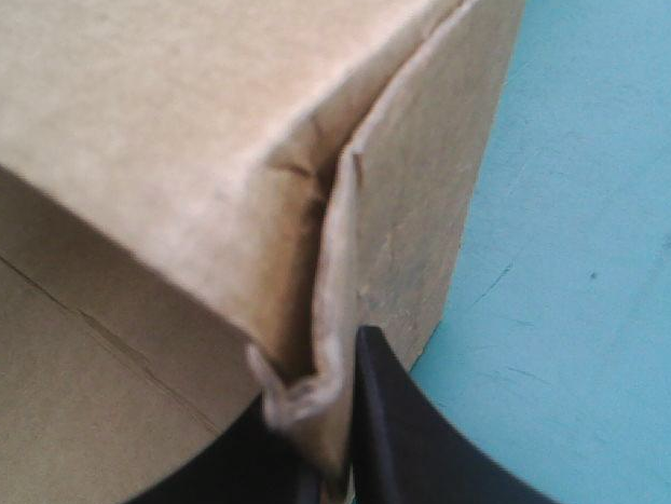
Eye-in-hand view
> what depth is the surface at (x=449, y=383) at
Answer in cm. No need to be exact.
around 23 cm
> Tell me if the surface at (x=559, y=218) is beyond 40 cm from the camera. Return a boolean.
false
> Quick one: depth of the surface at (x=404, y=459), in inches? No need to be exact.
around 3 in
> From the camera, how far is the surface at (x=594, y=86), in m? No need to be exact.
around 0.27 m
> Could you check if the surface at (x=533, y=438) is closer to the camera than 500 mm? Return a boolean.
true
